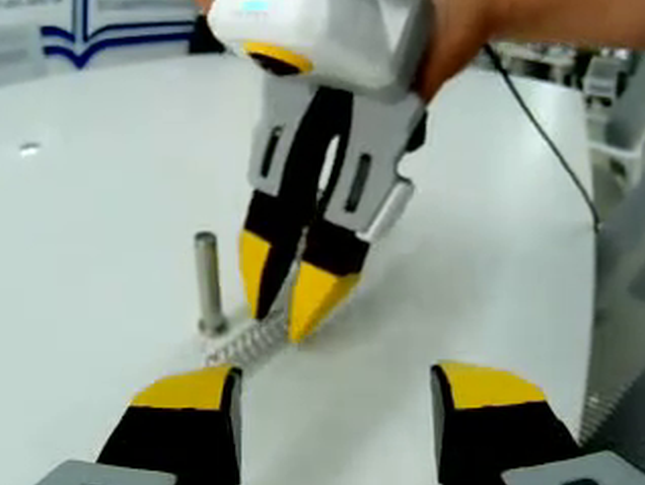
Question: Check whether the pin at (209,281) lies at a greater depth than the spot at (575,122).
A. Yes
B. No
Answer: B

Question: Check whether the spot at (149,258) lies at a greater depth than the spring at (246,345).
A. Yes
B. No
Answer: A

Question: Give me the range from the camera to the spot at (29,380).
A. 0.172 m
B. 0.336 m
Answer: A

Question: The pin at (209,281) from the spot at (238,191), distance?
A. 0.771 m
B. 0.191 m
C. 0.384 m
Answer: B

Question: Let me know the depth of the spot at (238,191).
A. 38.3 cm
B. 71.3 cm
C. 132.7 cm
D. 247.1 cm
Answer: A

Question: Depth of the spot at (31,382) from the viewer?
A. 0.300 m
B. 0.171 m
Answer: B

